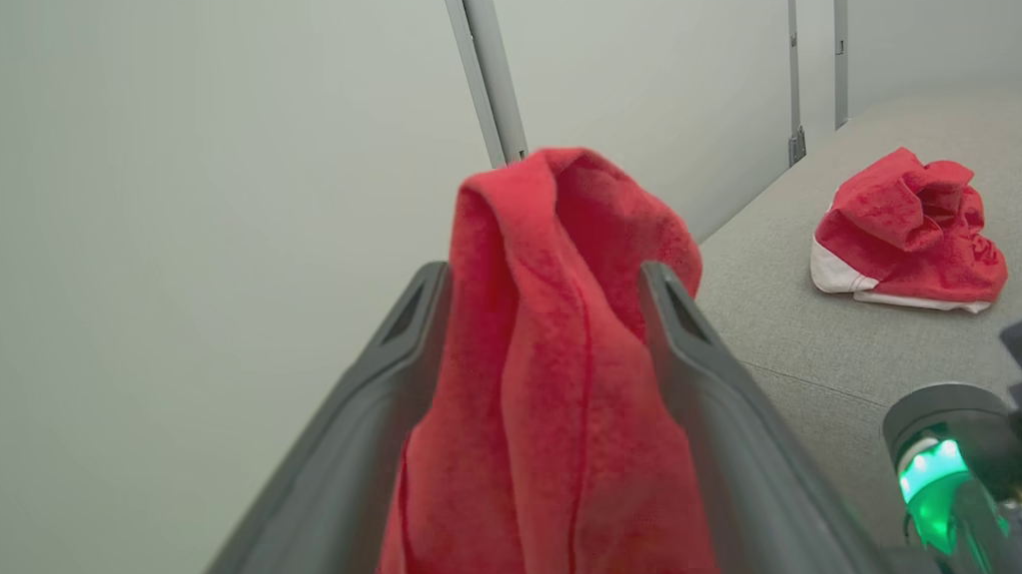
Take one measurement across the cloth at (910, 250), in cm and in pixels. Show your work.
Physical size: about 12.5 cm
Endpoints: (904, 304), (920, 162)
Size in pixels = sqrt((920 - 904)^2 + (304 - 162)^2) = 143 px
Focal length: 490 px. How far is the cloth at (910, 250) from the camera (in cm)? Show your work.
Distance from the camera = focal length * physical size / size in pixels = 490 * 12.5 / 143 = 42.8 cm
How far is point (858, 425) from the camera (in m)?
0.387
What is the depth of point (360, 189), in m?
0.560
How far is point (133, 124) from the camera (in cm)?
40.9
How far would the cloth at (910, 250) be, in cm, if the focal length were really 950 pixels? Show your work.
Distance from the camera = focal length * physical size / size in pixels = 950 * 12.5 / 143 = 83.0 cm
